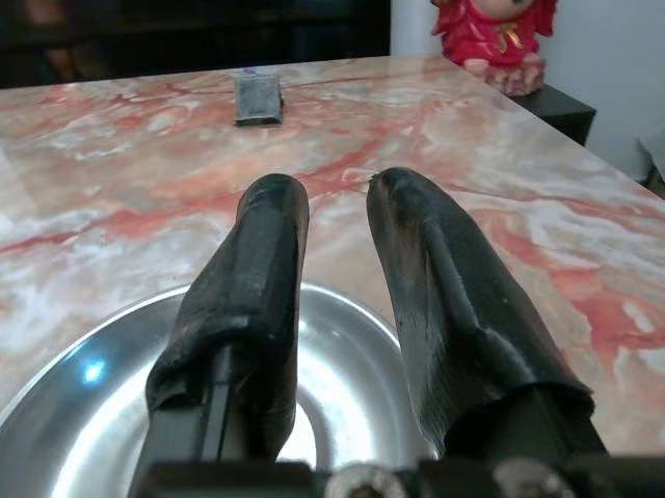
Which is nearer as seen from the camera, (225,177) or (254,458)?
(254,458)

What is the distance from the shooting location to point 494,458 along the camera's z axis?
2.83 inches

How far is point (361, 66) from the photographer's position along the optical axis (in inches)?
29.67

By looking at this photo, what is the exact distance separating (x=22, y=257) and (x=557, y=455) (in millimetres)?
397

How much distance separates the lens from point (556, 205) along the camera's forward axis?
36.2cm

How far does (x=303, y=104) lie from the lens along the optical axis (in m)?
0.60

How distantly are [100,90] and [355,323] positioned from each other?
0.70 m

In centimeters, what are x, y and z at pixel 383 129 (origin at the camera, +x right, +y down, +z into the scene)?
(6.9, -14.2, 51.8)

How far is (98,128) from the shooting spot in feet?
1.87

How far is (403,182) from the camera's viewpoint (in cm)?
8.8

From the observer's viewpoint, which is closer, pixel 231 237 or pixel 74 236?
pixel 231 237

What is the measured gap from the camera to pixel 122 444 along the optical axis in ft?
0.68

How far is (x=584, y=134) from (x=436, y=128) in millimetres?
669

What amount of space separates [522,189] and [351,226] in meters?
0.17

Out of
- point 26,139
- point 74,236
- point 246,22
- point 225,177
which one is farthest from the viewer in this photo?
point 246,22

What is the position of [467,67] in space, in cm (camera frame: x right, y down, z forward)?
(34.5, -43.7, 103.6)

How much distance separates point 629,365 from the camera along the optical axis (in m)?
0.23

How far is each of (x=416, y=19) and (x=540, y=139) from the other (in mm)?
828

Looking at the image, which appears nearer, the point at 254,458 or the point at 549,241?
the point at 254,458

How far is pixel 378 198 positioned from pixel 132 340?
19.1 cm

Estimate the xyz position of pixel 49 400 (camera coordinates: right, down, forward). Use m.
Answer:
(-0.136, 0.076, 0.207)

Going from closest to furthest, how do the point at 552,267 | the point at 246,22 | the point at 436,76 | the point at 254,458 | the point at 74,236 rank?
the point at 254,458, the point at 552,267, the point at 74,236, the point at 436,76, the point at 246,22

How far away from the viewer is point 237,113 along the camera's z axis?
54.1 centimetres
